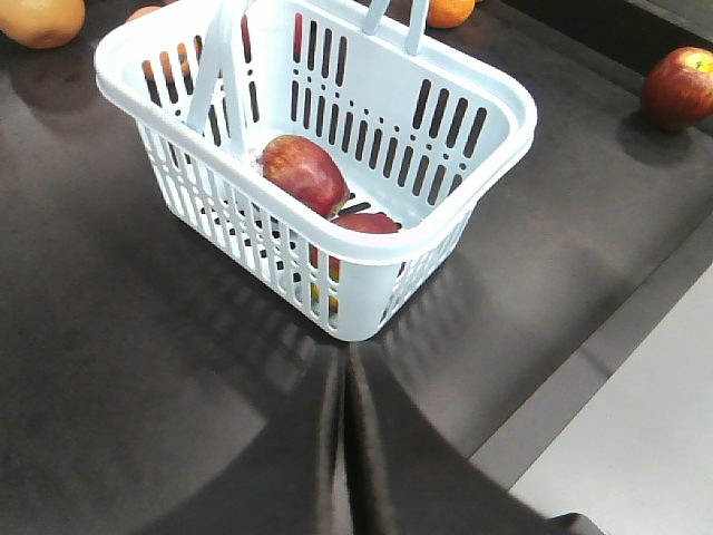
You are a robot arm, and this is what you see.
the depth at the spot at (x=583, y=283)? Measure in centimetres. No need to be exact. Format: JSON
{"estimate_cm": 46}
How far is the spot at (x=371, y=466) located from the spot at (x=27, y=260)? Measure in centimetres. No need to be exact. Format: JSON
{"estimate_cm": 45}
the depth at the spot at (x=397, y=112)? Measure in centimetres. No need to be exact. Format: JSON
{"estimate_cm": 44}
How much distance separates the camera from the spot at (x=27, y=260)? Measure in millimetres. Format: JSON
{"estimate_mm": 437}
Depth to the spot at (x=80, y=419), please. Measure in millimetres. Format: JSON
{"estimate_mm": 358}
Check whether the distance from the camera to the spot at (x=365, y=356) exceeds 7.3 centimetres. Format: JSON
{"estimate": true}
